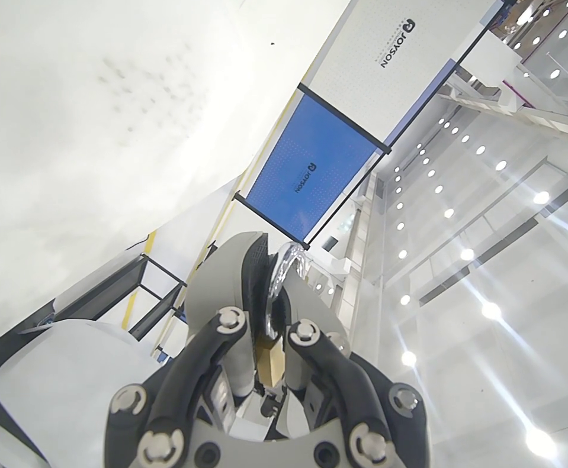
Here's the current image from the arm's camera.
Prompt: distance camera point [150, 364]
a. 0.24 m b. 0.12 m c. 0.49 m
Response: c

Prompt: Find which of point [295, 222] and point [447, 138] lies farther from the camera.
a. point [295, 222] b. point [447, 138]
Response: b

Prompt: In this picture, how far from the camera is point [55, 454]?
a. 0.67 m b. 0.32 m c. 2.94 m d. 1.40 m
Response: b

Prompt: Distance of point [398, 55] from the lens?
a. 2.68 m b. 10.19 m c. 19.85 m d. 5.23 m
Response: a

Prompt: Looking at this photo, is point [546, 339] farther from the camera than point [432, 137]?
a. No b. Yes
Response: a

